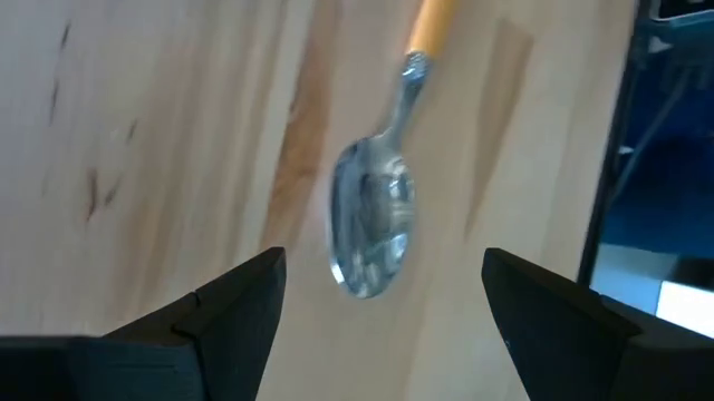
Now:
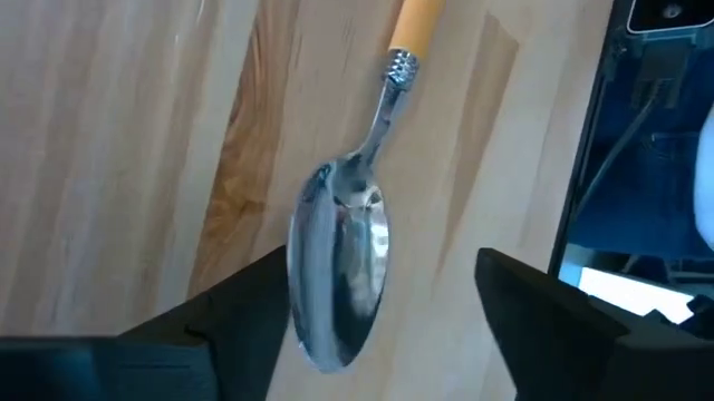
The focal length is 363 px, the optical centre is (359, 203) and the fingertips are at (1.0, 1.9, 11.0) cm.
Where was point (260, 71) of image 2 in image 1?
[312, 70]
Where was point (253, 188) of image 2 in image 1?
[309, 157]
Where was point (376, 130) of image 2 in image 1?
[397, 118]
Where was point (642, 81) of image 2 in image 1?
[672, 65]
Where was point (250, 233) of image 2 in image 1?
[306, 190]
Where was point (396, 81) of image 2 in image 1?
[411, 80]
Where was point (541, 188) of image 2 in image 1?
[567, 175]
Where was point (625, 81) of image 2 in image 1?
[656, 68]
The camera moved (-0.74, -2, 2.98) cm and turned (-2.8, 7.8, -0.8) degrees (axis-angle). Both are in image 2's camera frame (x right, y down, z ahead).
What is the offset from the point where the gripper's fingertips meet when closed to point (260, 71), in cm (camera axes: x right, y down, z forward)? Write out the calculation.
Match in image 1: (312, 70)
Lens distortion: small
Corrected for the turn = (312, 70) rotated by (2.8, -7.8, 0.8) degrees = (261, 44)
Shift in y = 44 - 71 = -27 px
Pixels from centre = 44 - 203 = -159 px
Depth = (focal length * move down - pixels from centre * move ahead) / shift = (363 * (-2) - (-159) * 2.98) / (-27) = (-726 - (-473.82)) / (-27) = -252.18 / (-27) = 9.3 cm
Right of the camera = (x - centre x) * depth / focal length = (260 - 359) * 9.3 / 363 = -2.5 cm
Down from the camera = (y - centre y) * depth / focal length = (71 - 203) * 9.3 / 363 = -3.4 cm
From the fingertips = (right, down, depth) - fingertips = (-2.5, -3.4, 9.3) - (1.0, 1.9, 11.0) = (-3.5, -5.3, -1.7) cm
If I closed now, would that point be between the fingertips? no
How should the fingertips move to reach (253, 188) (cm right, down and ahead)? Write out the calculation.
Match in image 1: (309, 157)
Lens distortion: small
Corrected for the turn = (309, 157) rotated by (2.8, -7.8, 0.8) degrees = (258, 136)
Shift in y = 136 - 188 = -52 px
Pixels from centre = 136 - 203 = -67 px
Depth = (focal length * move down - pixels from centre * move ahead) / shift = (363 * (-2) - (-67) * 2.98) / (-52) = (-726 - (-199.66)) / (-52) = -526.34 / (-52) = 10.1 cm
Right of the camera = (x - centre x) * depth / focal length = (253 - 359) * 10.1 / 363 = -2.9 cm
Down from the camera = (y - centre y) * depth / focal length = (188 - 203) * 10.1 / 363 = -0.4 cm
From the fingertips = (right, down, depth) - fingertips = (-2.9, -0.4, 10.1) - (1.0, 1.9, 11.0) = (-3.9, -2.3, -0.9) cm
If I closed now, would that point be between the fingertips? no
